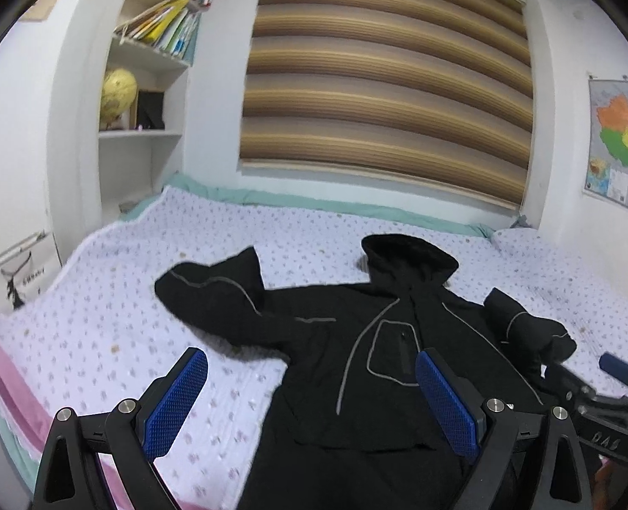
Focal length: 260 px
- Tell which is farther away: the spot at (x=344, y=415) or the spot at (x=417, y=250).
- The more distant is the spot at (x=417, y=250).
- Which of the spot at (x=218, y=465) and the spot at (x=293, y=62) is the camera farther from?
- Probably the spot at (x=293, y=62).
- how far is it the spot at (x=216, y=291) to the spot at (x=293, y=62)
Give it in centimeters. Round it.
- Estimated: 100 cm.
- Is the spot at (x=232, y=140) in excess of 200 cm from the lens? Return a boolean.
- False
